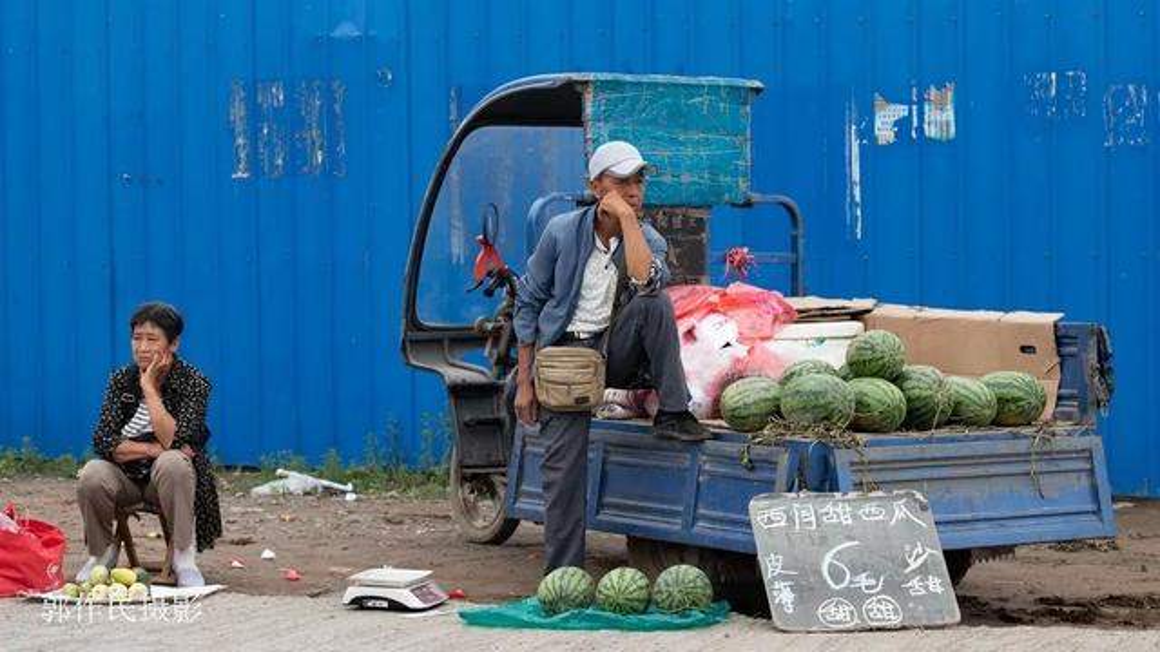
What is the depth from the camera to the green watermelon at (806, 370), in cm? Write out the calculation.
Edge pixels: (780, 380), (838, 370)
Actual size across the view ≈ 22.1 cm
Apparent size = √((838 − 780)² + (380 − 370)²) = 59 px
Focal length ≈ 4220 px
Depth = focal length × actual size ÷ apparent size = 4220 × 22.1 ÷ 59 = 1580.7 cm
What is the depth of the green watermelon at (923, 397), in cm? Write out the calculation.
Edge pixels: (923, 365), (923, 430)
Actual size across the view ≈ 24.4 cm
Apparent size = 430 − 365 = 65 px
Depth = focal length × actual size ÷ apparent size = 4220 × 24.4 ÷ 65 = 1584.1 cm
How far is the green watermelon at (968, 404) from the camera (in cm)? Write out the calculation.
Edge pixels: (950, 399), (996, 399)
Actual size across the view ≈ 17.4 cm
Apparent size = 996 − 950 = 46 px
Depth = focal length × actual size ÷ apparent size = 4220 × 17.4 ÷ 46 = 1596.3 cm
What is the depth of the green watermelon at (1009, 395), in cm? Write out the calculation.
Edge pixels: (984, 385), (1044, 385)
Actual size across the view ≈ 22.5 cm
Apparent size = 1044 − 984 = 60 px
Depth = focal length × actual size ÷ apparent size = 4220 × 22.5 ÷ 60 = 1582.5 cm
